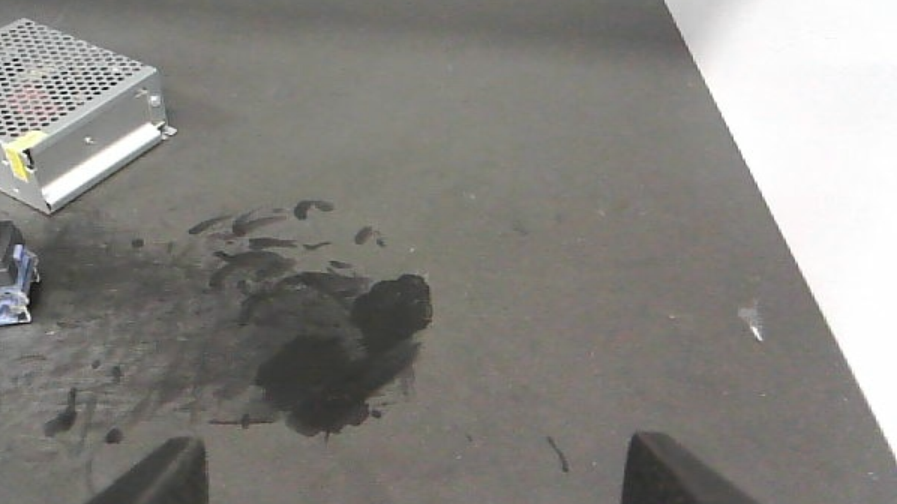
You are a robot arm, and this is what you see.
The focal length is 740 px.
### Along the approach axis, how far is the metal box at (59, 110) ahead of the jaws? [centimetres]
Approx. 31.0 cm.

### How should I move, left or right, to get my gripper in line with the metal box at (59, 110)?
left

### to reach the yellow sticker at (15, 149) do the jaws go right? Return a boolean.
false

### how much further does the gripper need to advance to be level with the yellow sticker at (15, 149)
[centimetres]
About 27.4 cm, forward only.

